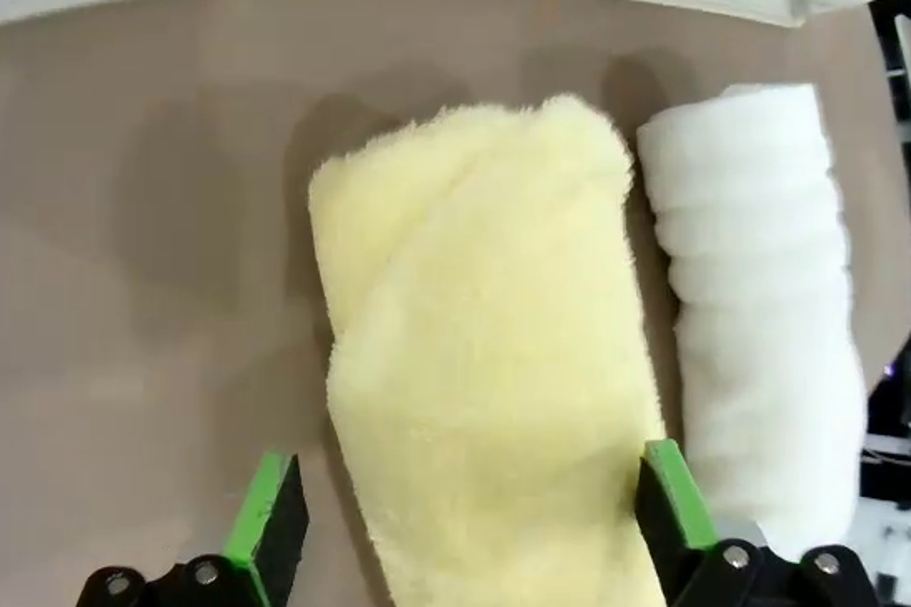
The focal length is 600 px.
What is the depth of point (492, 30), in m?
0.21
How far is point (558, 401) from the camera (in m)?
0.13
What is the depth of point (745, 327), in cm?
21.3
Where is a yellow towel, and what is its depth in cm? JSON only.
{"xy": [480, 302], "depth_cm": 12.6}
